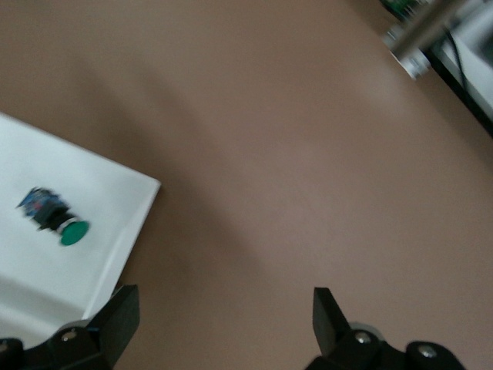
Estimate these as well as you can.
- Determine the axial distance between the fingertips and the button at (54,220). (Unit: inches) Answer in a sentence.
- Only counting the approach direction, the button at (54,220) is forward of the fingertip plane by 8.0in.
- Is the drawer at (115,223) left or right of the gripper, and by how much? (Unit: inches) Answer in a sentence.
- To be in line with the drawer at (115,223), the fingertips should slide 6.8in left.
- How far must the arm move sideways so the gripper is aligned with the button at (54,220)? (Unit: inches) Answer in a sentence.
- Seen from the wrist camera, the button at (54,220) is offset from the fingertips by 8.9in left.
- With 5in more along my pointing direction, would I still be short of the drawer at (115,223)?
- yes
